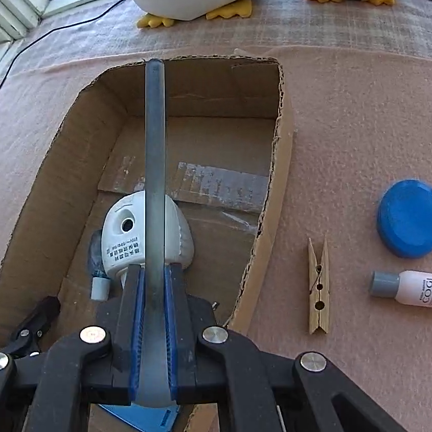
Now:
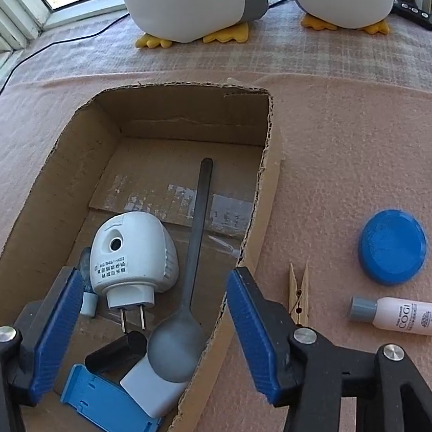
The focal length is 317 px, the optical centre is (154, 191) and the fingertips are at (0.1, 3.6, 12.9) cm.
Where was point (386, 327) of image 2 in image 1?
[410, 302]
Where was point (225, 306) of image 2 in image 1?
[245, 283]
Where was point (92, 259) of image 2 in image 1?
[104, 242]
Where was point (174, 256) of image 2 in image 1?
[188, 234]
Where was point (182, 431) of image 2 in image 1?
[203, 419]
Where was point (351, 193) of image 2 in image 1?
[367, 164]
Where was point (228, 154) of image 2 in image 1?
[239, 128]
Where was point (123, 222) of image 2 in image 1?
[134, 202]
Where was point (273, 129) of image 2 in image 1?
[285, 98]
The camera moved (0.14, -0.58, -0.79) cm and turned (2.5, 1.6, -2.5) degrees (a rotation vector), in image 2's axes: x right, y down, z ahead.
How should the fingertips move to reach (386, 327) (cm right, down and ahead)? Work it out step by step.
In image 1: (410, 302)
Lens distortion: too large to triangulate
Depth by eye ≈ 13.6 cm
Right of the camera ≈ 13.8 cm
Down from the camera ≈ 8.0 cm
From the fingertips = (right, down, depth) - fingertips = (13.8, 8.0, 13.6) - (0.1, 3.6, 12.9) = (13.7, 4.4, 0.7) cm
Between the fingers? no
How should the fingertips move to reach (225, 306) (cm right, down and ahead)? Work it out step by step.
In image 1: (245, 283)
Lens distortion: too large to triangulate
Depth by eye ≈ 13.7 cm
Right of the camera ≈ 3.3 cm
Down from the camera ≈ 5.3 cm
From the fingertips = (right, down, depth) - fingertips = (3.3, 5.3, 13.7) - (0.1, 3.6, 12.9) = (3.2, 1.7, 0.8) cm
Between the fingers? maybe
